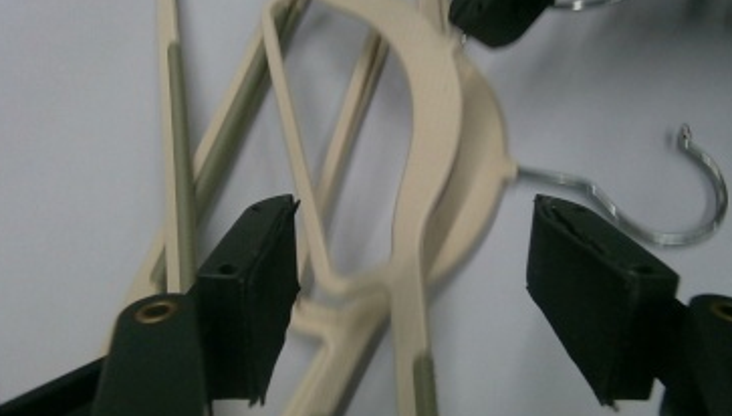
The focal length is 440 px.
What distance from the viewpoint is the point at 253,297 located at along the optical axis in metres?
0.071

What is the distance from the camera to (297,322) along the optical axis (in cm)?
16.1

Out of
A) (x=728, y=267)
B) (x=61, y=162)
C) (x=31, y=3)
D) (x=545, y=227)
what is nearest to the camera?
(x=545, y=227)

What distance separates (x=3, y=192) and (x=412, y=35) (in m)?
0.198

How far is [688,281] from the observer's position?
15.2 centimetres

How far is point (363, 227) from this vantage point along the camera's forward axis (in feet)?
0.573

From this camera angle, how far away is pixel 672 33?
0.199 metres

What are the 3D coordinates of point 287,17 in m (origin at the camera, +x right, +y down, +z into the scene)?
(-0.041, -0.100, 0.228)

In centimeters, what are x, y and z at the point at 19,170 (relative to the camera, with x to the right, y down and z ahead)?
(-16.4, -1.8, 20.5)

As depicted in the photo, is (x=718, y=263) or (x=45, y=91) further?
(x=45, y=91)

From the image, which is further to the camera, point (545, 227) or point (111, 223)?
point (111, 223)

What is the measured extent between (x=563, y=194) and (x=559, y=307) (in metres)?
0.095

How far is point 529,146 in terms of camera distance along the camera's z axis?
18.2 centimetres

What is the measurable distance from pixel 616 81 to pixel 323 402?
179 mm

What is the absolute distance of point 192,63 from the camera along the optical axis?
223 millimetres

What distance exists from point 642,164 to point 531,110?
0.049 metres

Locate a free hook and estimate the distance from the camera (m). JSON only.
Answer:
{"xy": [720, 211], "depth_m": 0.160}

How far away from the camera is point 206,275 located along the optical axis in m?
0.070
